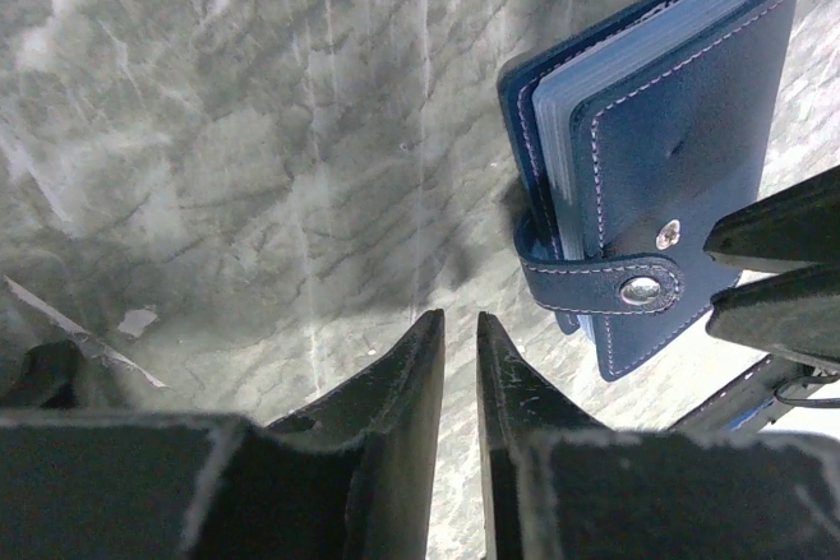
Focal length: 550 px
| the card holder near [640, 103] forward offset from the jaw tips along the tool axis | 0.5 inches |
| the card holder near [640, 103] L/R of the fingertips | right |
